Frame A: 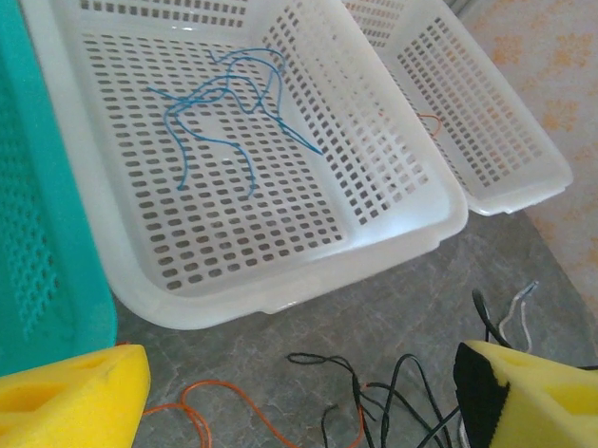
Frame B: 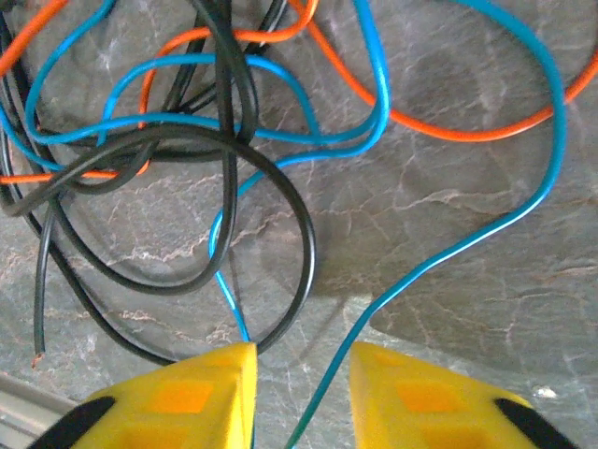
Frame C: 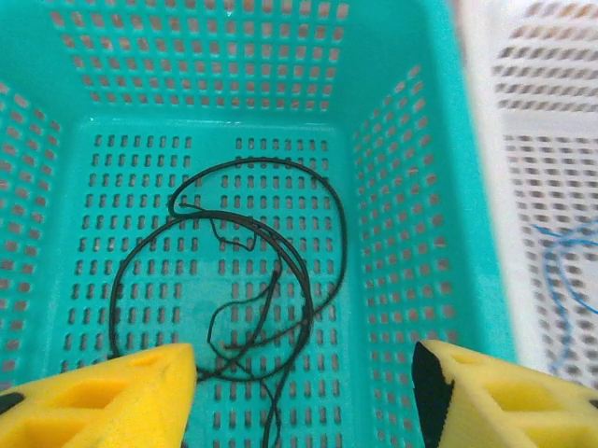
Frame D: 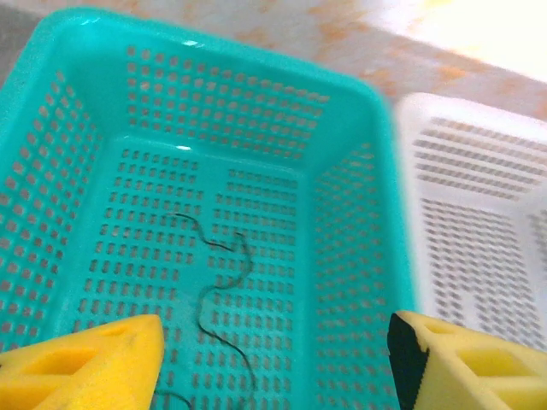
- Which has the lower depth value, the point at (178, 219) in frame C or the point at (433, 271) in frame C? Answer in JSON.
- {"value": "point at (433, 271) in frame C"}
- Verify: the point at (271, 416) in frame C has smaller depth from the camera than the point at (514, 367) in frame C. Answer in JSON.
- {"value": false}
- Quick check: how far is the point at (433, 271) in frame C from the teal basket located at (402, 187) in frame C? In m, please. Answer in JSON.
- {"value_m": 0.052}
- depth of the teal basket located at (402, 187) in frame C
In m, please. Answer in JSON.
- {"value_m": 0.201}
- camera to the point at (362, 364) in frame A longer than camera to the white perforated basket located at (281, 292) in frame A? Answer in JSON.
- {"value": true}
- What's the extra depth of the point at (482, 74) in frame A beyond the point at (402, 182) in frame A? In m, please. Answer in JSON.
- {"value_m": 0.182}
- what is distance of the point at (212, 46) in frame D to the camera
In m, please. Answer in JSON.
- {"value_m": 0.254}
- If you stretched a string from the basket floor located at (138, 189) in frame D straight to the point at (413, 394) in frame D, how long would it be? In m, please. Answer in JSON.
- {"value_m": 0.273}
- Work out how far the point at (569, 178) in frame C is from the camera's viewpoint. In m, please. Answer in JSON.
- {"value_m": 0.278}
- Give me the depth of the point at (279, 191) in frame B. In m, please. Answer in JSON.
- {"value_m": 0.091}
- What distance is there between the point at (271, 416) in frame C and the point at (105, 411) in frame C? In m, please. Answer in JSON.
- {"value_m": 0.173}
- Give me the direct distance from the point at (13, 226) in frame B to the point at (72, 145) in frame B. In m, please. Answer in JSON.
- {"value_m": 0.060}
